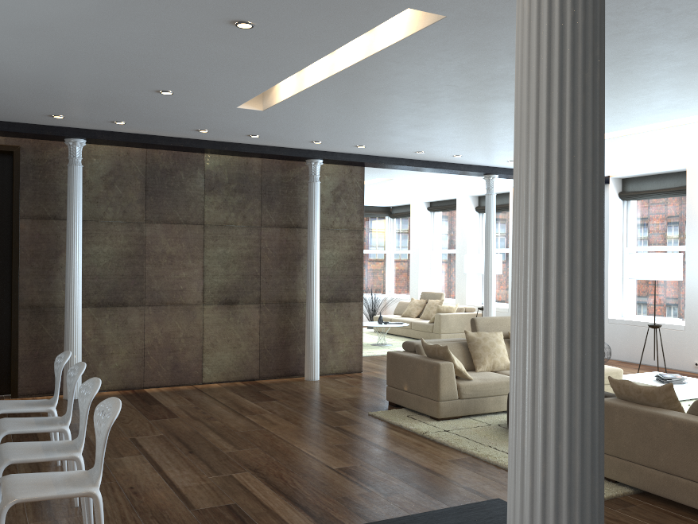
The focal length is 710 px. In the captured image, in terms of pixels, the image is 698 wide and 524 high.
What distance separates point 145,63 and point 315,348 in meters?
4.94

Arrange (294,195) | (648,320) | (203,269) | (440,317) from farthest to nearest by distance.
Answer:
(440,317), (648,320), (294,195), (203,269)

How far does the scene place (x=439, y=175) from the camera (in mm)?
11569

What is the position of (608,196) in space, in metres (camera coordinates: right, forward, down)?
(4.29, 11.60, -1.08)

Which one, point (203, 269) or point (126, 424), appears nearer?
point (126, 424)

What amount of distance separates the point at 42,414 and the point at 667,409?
575cm

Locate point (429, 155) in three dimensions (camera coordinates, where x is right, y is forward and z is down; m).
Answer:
(1.08, 9.43, -1.43)

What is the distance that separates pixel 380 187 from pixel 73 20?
31.3ft

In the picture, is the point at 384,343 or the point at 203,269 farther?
the point at 384,343

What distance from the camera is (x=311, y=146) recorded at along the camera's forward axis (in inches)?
348

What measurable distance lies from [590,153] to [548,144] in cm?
7

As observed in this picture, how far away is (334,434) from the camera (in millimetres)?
6373

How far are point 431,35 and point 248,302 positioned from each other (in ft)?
17.7

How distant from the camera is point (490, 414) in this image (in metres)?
7.17

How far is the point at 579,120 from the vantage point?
124 centimetres

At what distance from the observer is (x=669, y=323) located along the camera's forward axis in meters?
10.7

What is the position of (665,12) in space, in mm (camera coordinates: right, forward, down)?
(1792, 3972, -1416)

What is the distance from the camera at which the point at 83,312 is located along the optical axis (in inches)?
323

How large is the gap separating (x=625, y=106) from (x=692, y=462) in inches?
131

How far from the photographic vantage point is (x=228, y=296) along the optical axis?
902cm

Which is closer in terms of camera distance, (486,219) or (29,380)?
(29,380)

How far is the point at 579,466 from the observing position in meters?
1.23

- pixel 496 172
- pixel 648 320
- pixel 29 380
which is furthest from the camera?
pixel 648 320
